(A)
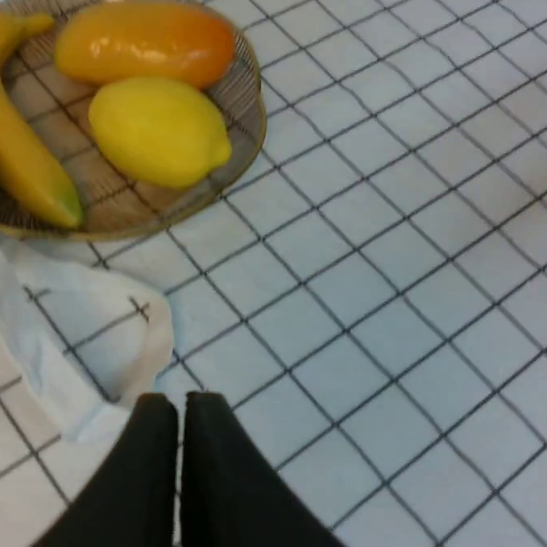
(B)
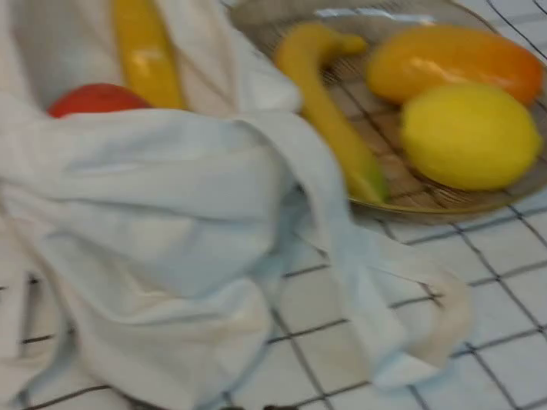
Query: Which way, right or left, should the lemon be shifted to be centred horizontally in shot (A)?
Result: right
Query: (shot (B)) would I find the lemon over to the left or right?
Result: right
